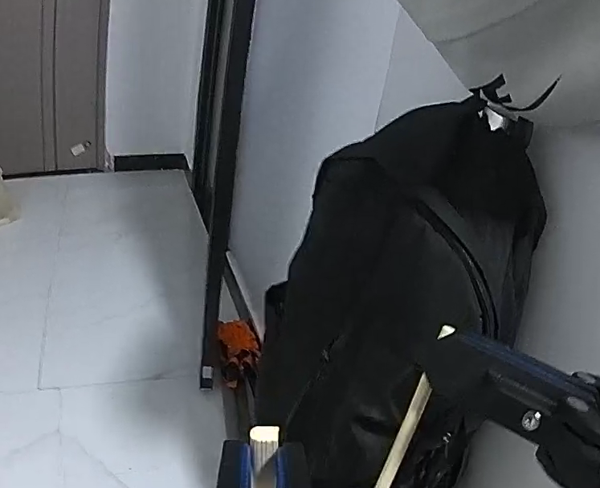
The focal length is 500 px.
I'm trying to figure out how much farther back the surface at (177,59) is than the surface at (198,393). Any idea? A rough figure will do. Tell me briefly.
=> Roughly 1043 millimetres farther from the camera.
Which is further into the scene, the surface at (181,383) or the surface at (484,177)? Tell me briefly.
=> The surface at (181,383), it's more distant.
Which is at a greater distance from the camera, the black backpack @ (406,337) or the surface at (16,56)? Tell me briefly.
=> The surface at (16,56) is the more distant one.
